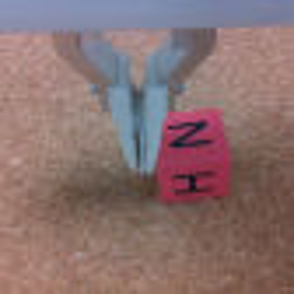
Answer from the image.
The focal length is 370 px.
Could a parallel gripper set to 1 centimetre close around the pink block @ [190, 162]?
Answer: no
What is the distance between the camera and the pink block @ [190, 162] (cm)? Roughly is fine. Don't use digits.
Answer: seventeen centimetres
